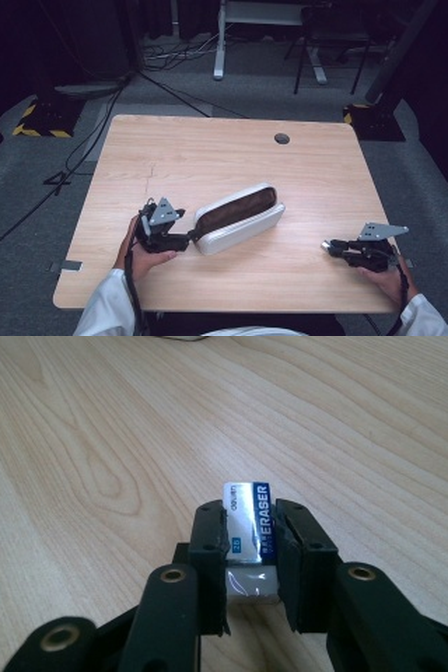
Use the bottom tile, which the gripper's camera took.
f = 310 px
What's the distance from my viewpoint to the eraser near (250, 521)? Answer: 90mm
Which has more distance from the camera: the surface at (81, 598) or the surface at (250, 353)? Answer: the surface at (250, 353)
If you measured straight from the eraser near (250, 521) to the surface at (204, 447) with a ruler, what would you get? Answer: 63mm
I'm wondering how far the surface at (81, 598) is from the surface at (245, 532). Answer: 66mm
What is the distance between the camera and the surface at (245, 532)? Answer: 89mm
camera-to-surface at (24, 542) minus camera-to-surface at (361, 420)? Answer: -21mm
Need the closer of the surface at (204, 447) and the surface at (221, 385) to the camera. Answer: the surface at (204, 447)
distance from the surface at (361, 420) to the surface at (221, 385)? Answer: 74mm
